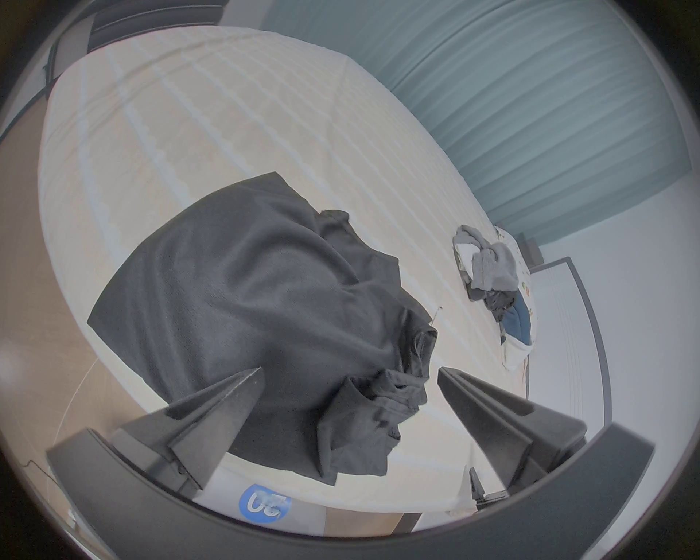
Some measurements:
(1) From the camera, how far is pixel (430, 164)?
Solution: Around 59 cm.
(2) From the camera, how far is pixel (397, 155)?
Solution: Around 43 cm.
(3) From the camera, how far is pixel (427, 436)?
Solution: Around 22 cm.
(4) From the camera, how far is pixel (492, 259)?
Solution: Around 37 cm.
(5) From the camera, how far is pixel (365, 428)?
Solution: Around 15 cm.
